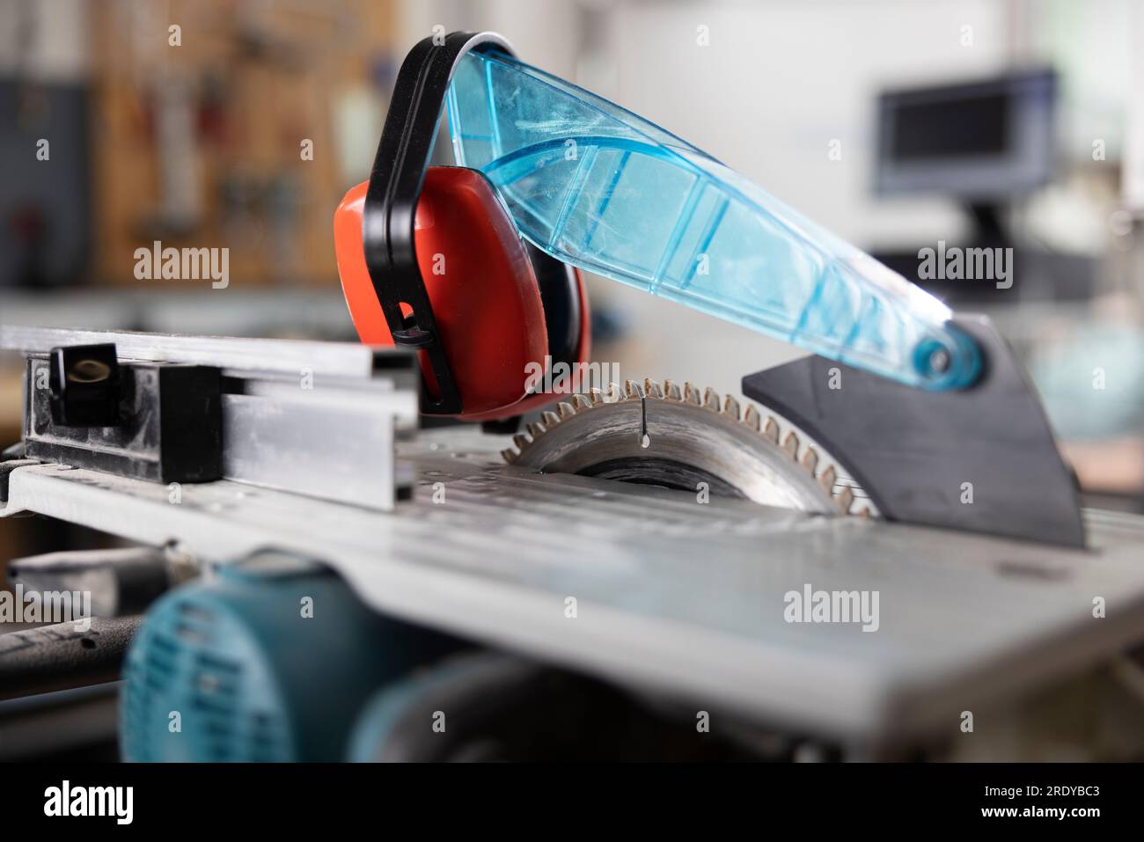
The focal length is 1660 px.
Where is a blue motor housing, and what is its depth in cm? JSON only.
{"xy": [260, 665], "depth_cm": 80.0}
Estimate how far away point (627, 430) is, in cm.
103.8
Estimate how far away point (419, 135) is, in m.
1.017
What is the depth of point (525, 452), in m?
1.108
